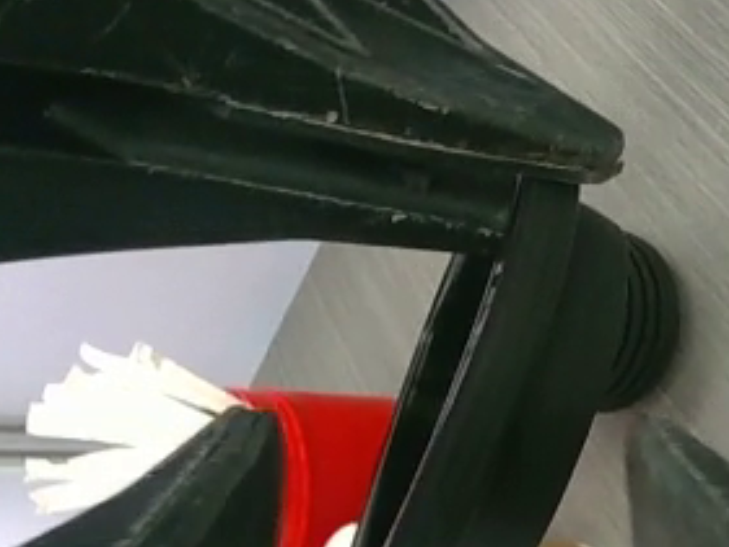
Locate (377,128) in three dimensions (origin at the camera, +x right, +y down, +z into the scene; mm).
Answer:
(2, -19, 133)

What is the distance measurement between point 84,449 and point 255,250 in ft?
0.765

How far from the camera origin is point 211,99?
0.129 metres

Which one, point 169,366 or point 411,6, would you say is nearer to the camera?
point 411,6

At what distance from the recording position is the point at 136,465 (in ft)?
1.763

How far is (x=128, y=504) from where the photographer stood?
10.8 centimetres

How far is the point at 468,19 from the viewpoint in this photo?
650 mm

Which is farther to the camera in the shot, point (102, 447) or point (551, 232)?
point (102, 447)

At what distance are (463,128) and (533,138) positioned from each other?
0.034ft

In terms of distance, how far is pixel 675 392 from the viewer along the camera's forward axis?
1.525 ft

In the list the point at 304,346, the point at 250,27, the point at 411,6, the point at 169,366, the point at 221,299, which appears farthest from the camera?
the point at 221,299

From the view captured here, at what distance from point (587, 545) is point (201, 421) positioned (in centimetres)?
20.7

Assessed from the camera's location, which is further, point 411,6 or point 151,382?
point 151,382

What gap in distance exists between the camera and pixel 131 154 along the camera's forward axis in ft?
0.440

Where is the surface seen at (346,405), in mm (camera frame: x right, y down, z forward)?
(-9, 69, 530)

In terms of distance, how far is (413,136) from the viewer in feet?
0.442

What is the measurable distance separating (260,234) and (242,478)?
34 mm

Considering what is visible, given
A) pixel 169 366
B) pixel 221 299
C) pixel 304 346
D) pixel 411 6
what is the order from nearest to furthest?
pixel 411 6, pixel 169 366, pixel 304 346, pixel 221 299

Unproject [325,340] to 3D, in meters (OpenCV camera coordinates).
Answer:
(-0.027, 0.050, 0.758)

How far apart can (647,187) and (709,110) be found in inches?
1.96

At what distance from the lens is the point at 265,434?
14.9cm

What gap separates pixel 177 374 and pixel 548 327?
1.329 feet

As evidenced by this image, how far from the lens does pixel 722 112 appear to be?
0.461m
